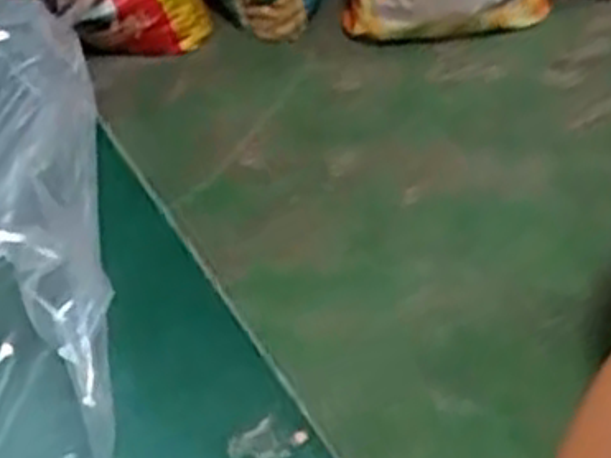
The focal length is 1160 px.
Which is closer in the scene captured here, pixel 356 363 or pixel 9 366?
pixel 9 366

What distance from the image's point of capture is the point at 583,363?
5.580ft

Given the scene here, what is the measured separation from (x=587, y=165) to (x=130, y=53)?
2.666ft

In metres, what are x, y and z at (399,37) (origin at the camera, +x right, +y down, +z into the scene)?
(0.167, -0.347, 2.161)

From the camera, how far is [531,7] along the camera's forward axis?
217.5cm

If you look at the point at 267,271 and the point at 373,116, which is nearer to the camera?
the point at 267,271

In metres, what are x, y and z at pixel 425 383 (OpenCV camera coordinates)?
(0.164, 0.212, 1.619)

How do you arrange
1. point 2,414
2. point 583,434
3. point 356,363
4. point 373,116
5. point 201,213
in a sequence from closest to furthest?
point 583,434 < point 2,414 < point 356,363 < point 201,213 < point 373,116

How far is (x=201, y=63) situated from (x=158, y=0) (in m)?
0.136

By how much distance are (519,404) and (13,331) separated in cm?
107.5

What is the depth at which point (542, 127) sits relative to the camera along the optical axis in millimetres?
2034

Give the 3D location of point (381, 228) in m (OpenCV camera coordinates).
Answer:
(0.114, -0.001, 1.808)

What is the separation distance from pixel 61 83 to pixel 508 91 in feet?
4.676

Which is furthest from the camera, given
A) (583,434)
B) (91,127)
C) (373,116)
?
(373,116)

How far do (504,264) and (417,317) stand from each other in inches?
7.14

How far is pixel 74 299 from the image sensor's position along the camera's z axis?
0.659 meters

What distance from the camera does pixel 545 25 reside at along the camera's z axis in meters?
2.204

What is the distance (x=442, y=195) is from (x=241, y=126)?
36.1 centimetres

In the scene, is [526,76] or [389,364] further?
[526,76]

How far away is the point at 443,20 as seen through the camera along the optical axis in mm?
2137

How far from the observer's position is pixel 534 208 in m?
1.855

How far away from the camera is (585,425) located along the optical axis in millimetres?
454

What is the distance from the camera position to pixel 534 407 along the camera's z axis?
1644mm
